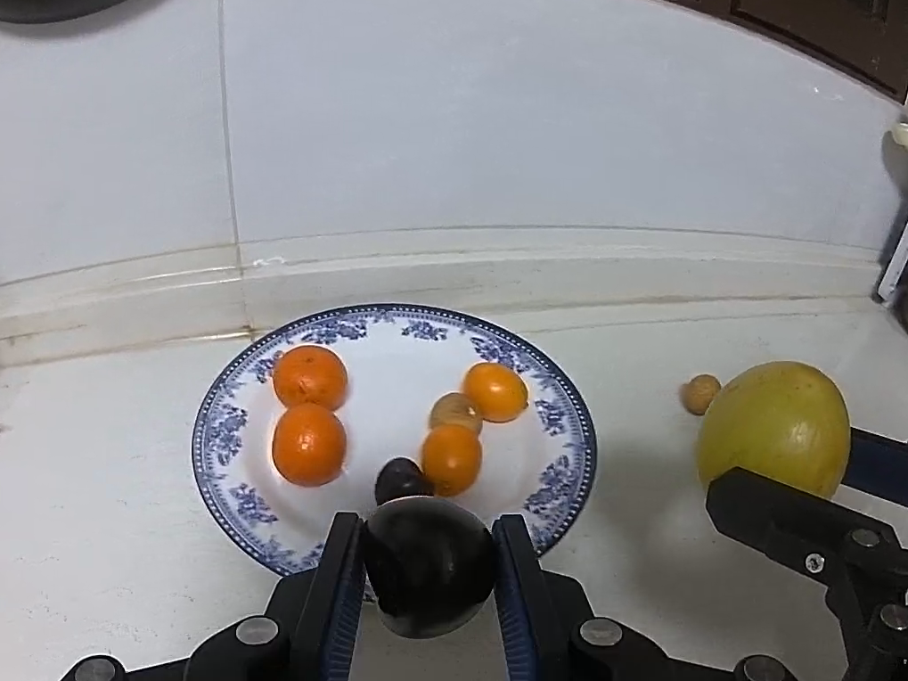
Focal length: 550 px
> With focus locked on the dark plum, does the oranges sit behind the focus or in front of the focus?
behind the focus
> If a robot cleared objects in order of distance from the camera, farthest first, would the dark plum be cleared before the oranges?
no
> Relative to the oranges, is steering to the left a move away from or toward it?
toward
